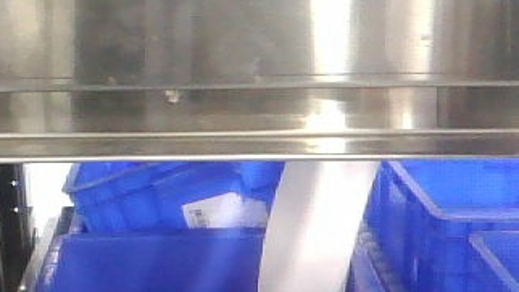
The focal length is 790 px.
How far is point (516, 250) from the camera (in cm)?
94.1
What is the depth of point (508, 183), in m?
1.388
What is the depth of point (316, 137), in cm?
35.0
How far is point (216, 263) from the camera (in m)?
0.923
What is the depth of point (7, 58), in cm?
31.4
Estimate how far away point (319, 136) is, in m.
0.350
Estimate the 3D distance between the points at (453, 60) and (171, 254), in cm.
64.7
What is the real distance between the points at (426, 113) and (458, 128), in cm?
1.7
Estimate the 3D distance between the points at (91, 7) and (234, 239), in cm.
65.6
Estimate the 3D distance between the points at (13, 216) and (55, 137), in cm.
96.9
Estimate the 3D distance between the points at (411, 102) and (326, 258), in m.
0.557
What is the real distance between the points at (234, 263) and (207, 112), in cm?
60.4
